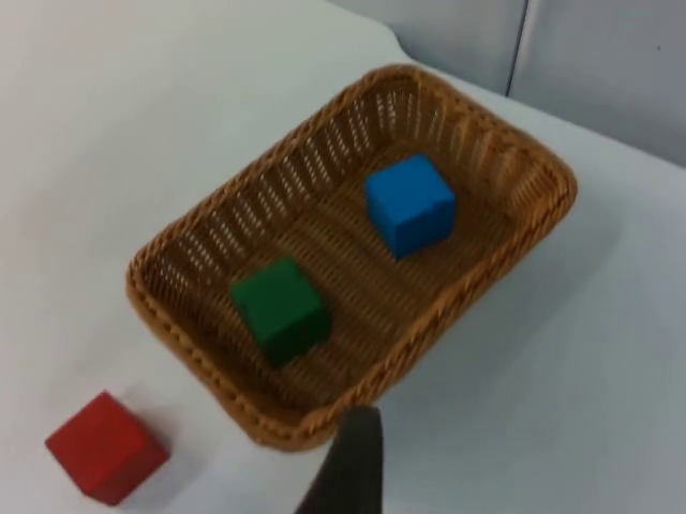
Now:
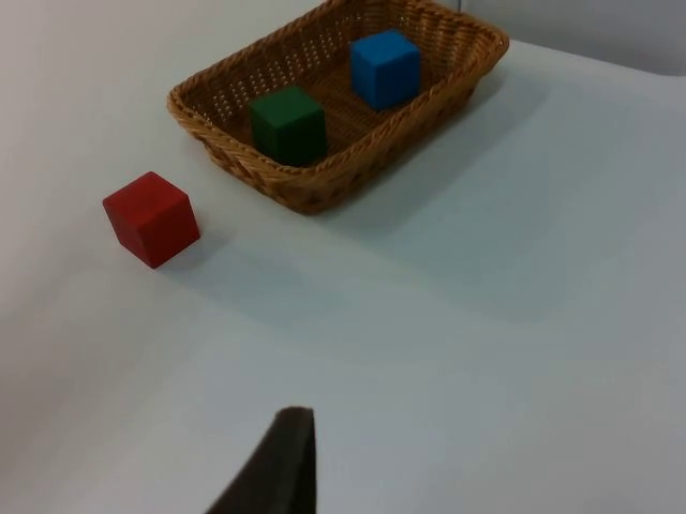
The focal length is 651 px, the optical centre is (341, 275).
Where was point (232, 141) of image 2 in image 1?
[204, 365]
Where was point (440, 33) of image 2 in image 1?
[483, 148]
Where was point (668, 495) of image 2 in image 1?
out of view
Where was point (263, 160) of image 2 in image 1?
[241, 404]
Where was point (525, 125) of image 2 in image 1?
[587, 287]
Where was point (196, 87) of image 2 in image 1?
[164, 250]
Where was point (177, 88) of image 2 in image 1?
[138, 258]
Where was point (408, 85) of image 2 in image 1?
[439, 228]
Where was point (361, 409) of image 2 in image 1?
out of view
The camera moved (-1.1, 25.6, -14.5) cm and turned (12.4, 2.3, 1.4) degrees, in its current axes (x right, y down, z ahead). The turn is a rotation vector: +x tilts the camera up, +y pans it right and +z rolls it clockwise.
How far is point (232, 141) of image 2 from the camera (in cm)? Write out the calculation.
Match in image 1: (204, 365)
Lens distortion: small
With the camera's turn undone = (204, 365) rotated by (-12.4, -2.3, -1.4) degrees = (172, 521)
Disparity in y = 521 - 141 = 380 px
Pixels from centre = 521 - 275 = 246 px
Depth = (focal length * move down - pixels from centre * move ahead) / disparity = (651 * 25.6 - 246 * (-14.5)) / 380 = (16665.6 - (-3567)) / 380 = 20232.6 / 380 = 53.2 cm
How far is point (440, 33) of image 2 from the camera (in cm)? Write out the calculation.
Match in image 1: (483, 148)
Lens distortion: small
With the camera's turn undone = (483, 148) rotated by (-12.4, -2.3, -1.4) degrees = (452, 288)
Disparity in y = 288 - 33 = 255 px
Pixels from centre = 288 - 275 = 13 px
Depth = (focal length * move down - pixels from centre * move ahead) / disparity = (651 * 25.6 - 13 * (-14.5)) / 255 = (16665.6 - (-188.5)) / 255 = 16854.1 / 255 = 66.1 cm
